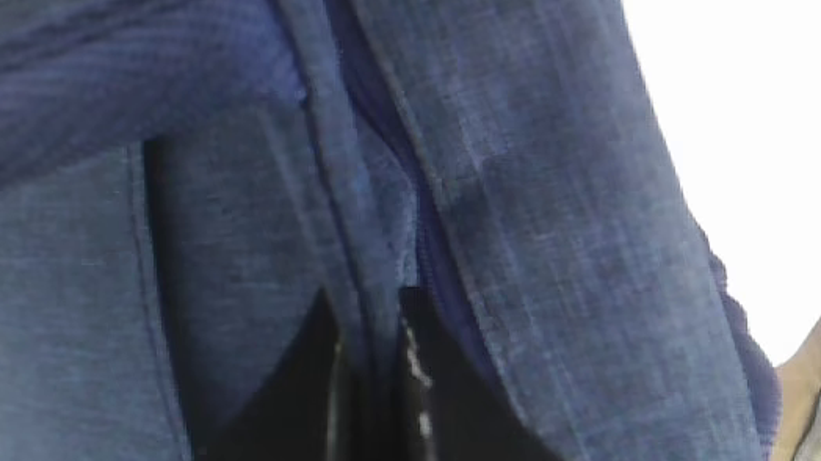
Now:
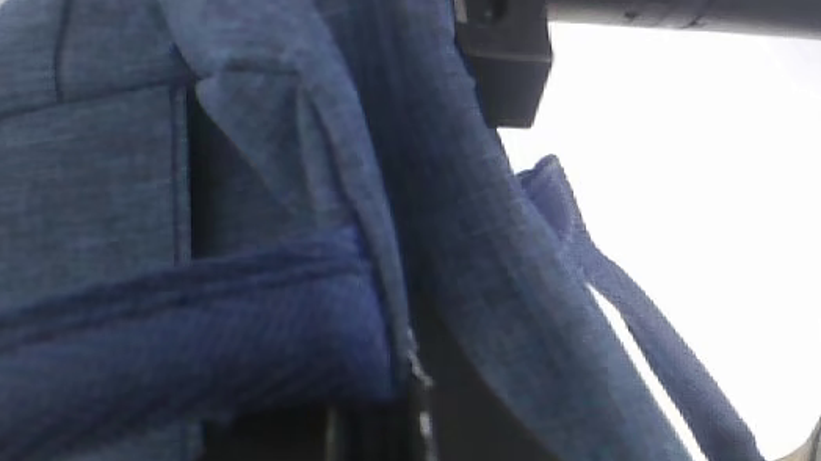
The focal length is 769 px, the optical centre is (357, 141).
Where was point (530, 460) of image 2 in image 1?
on the gripper
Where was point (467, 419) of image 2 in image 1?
on the gripper
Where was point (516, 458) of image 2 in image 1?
on the gripper
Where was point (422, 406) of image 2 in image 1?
on the gripper
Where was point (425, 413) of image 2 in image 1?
on the gripper
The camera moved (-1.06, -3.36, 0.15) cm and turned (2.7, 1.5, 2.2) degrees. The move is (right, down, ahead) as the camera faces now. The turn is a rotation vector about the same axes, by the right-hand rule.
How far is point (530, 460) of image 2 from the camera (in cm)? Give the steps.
In image 1: it moves with the camera, so can't triangulate
Estimated depth ≈ 7.3 cm
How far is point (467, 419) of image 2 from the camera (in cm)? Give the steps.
In image 1: it moves with the camera, so can't triangulate
Estimated depth ≈ 8.0 cm
